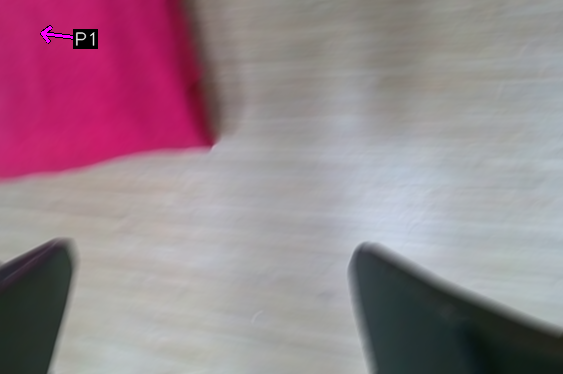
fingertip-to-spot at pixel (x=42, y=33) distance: 20cm.
